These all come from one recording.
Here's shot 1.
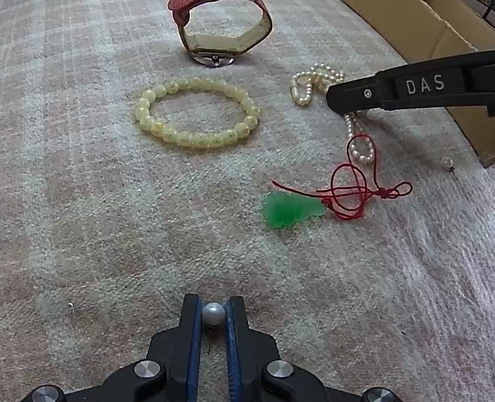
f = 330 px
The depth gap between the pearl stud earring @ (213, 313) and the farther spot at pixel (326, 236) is 3.2 cm.
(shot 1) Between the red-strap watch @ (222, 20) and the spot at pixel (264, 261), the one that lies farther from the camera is the red-strap watch @ (222, 20).
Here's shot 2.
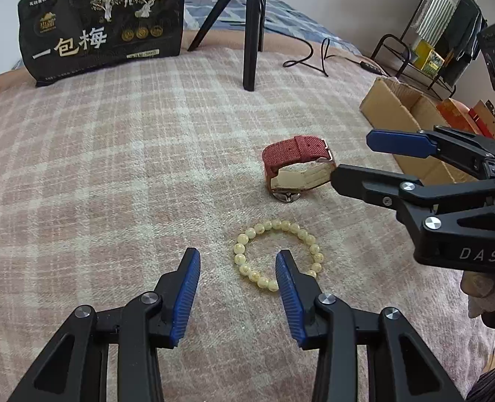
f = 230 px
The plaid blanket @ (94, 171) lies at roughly 15.0 cm from the camera.
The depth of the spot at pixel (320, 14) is 120.3 cm.
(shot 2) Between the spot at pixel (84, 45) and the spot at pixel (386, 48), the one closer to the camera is the spot at pixel (84, 45).
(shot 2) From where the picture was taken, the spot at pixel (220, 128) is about 20.3 cm away.
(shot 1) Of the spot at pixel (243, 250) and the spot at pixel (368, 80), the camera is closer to the spot at pixel (243, 250).
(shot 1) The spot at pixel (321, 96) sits 19.4 cm from the camera.
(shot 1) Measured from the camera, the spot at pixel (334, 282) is 13.4 cm away.
